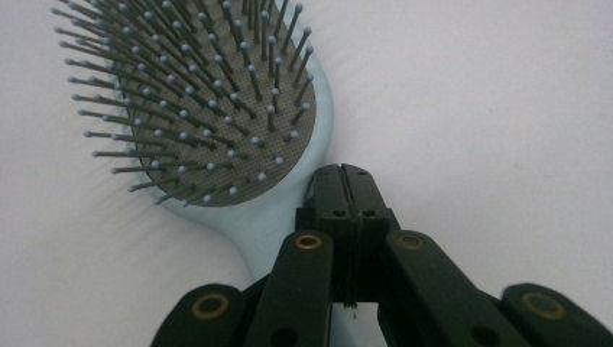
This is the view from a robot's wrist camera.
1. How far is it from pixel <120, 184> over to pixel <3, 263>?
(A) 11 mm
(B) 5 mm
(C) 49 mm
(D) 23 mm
(C) 49 mm
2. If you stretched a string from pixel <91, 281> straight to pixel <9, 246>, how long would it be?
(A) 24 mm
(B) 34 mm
(B) 34 mm
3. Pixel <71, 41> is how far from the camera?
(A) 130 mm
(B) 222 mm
(A) 130 mm
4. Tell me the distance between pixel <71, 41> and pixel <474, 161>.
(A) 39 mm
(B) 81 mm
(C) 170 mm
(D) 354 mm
(C) 170 mm
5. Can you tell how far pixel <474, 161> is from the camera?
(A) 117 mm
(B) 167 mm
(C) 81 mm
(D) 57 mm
(A) 117 mm
